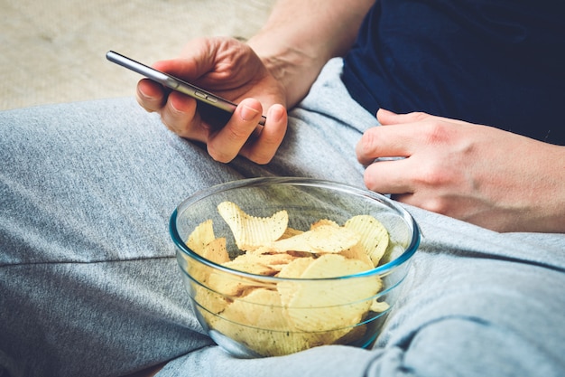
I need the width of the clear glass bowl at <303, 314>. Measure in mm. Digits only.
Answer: 177
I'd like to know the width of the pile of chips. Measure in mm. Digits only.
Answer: 144
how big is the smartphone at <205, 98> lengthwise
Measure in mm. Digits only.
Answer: 155
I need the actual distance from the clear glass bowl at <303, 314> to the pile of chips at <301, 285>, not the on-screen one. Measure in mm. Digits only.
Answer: 30
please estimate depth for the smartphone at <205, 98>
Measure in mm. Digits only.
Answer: 703
